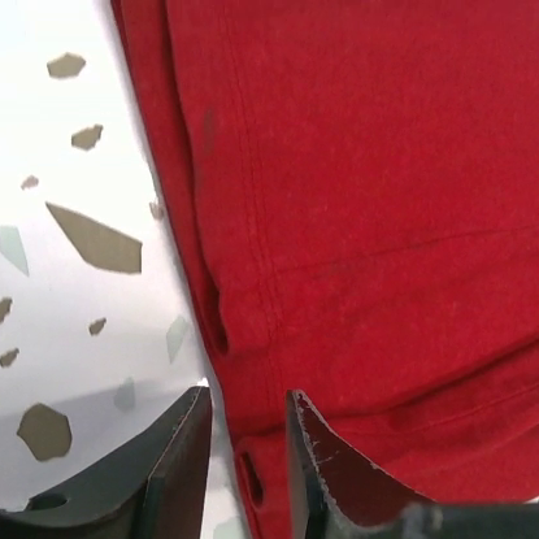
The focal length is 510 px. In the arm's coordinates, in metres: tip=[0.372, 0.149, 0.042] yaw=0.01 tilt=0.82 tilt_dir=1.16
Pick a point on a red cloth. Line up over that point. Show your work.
Red cloth: at (424, 194)
Going straight down, the gripper lands at: (216, 378)
Error right in the picture ≈ 0.089 m
Error up in the picture ≈ 0.067 m
Picture right, in the arm's axes = (cos(yaw), sin(yaw)) = (cos(0.01), sin(0.01)) = (1.000, 0.010)
Picture up, in the arm's axes = (-sin(yaw), cos(yaw)) = (-0.010, 1.000)
Move = error right · picture right + error up · picture up = 0.089 · (1.000, 0.010) + 0.067 · (-0.010, 1.000) = (0.088, 0.068) m
Goal = tip + move = (0.372, 0.149) + (0.088, 0.068) = (0.460, 0.217) m
Distance to move = √(0.088² + 0.068²) = 0.111 m
Lined up before moving (within 0.02 m)? 0.111 ≥ 0.02, so no
